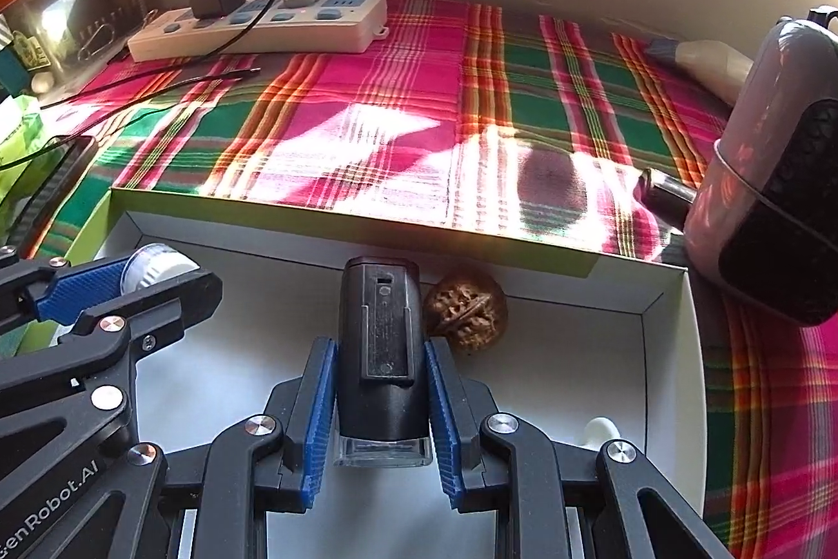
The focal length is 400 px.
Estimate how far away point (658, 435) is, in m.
0.101
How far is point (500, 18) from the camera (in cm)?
30.5
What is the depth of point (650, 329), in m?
0.127
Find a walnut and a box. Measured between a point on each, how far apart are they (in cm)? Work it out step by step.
Walnut: at (466, 307), depth ≈ 12.1 cm
Box: at (602, 333), depth ≈ 13.3 cm
Gap in the image plane ≈ 6.1 cm
Depth gap = 13.3 - 12.1 = 1.2 cm
Total distance = sqrt(gap in the image plane^2 + depth gap^2) = sqrt(6.1^2 + 1.2^2) = 6.2 cm
